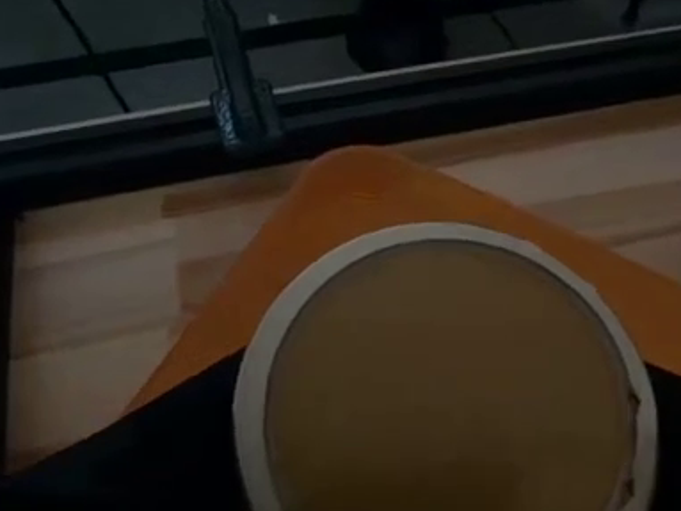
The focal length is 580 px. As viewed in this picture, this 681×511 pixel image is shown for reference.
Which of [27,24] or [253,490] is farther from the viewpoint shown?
[27,24]

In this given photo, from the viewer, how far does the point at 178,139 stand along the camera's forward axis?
22.5cm

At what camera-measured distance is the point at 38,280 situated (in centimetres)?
22.0

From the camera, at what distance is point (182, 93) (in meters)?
1.391

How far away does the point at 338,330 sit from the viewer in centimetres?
8.4

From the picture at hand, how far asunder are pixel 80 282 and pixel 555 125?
0.667ft

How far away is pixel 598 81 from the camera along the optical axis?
0.243m

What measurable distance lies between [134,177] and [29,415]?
94mm

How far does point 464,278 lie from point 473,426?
2.2cm

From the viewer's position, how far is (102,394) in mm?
198

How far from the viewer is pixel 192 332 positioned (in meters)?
0.141

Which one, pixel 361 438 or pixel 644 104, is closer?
pixel 361 438

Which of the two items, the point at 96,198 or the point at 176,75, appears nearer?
the point at 96,198

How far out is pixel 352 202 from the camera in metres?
0.157

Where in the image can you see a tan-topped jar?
[445,401]

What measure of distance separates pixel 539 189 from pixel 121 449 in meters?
0.203

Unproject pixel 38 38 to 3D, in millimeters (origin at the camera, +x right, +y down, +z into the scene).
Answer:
(-751, -540, 1491)

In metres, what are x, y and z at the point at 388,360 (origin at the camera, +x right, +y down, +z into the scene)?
(0.007, 0.015, 0.082)
